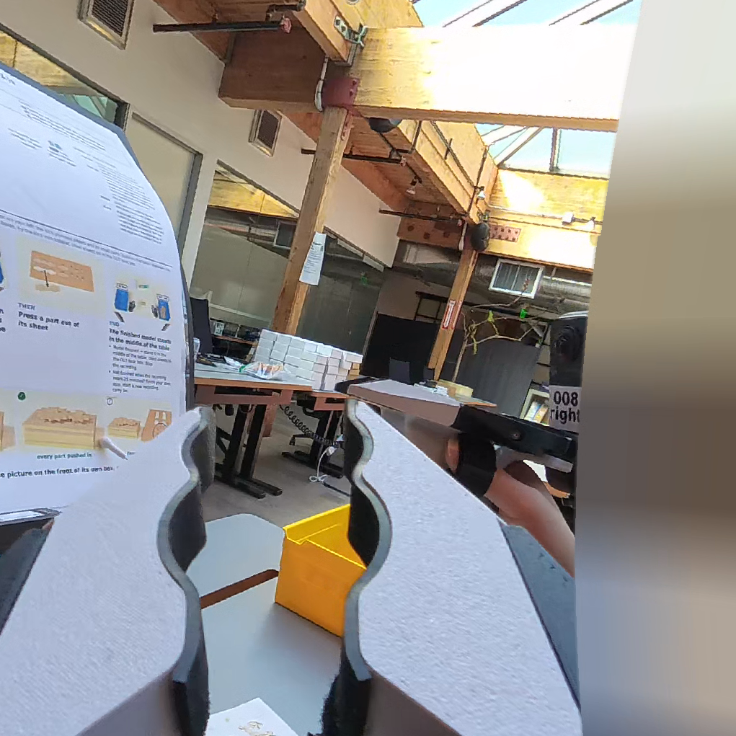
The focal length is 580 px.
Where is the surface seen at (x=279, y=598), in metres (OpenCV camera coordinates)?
(-0.114, 0.297, 0.697)

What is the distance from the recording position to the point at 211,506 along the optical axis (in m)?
3.082

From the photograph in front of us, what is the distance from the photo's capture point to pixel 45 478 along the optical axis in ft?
1.407

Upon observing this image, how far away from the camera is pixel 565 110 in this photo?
15.024 ft

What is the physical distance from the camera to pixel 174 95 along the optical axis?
5214 mm

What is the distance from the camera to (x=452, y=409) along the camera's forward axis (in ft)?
1.132

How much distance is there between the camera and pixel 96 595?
0.238ft

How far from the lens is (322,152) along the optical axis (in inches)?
207.19

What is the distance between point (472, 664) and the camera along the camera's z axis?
0.069 meters

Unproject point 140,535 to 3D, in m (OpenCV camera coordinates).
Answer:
(-0.036, 0.027, 0.085)

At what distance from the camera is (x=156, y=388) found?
55.5 centimetres
